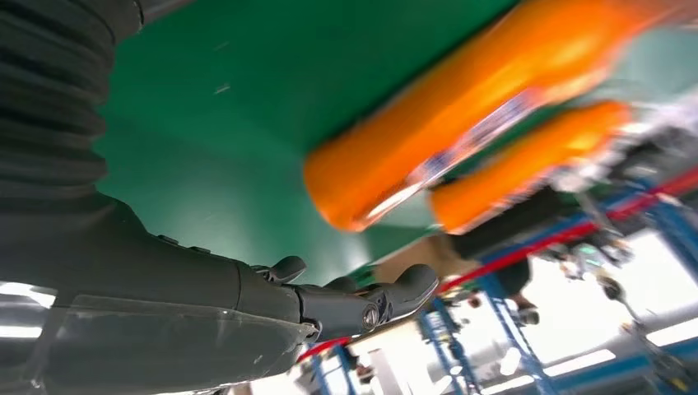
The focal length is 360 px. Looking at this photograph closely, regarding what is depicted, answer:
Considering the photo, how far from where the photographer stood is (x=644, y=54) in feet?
1.419

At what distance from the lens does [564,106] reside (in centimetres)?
48.3

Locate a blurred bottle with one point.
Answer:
(461, 123)
